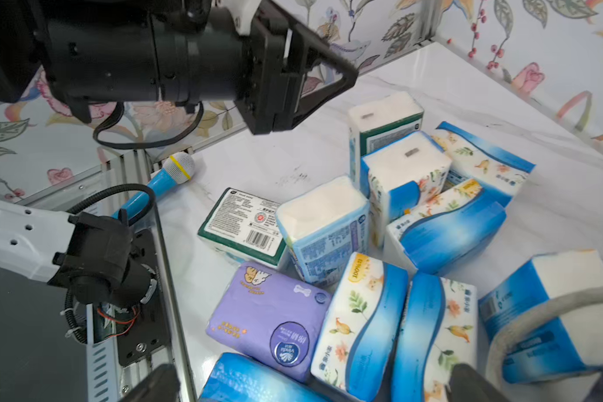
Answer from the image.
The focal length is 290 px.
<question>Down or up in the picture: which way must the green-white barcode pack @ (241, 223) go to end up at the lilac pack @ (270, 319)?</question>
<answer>down</answer>
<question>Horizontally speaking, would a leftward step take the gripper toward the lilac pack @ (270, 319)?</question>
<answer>Yes</answer>
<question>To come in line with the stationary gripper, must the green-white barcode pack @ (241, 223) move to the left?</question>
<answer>No</answer>
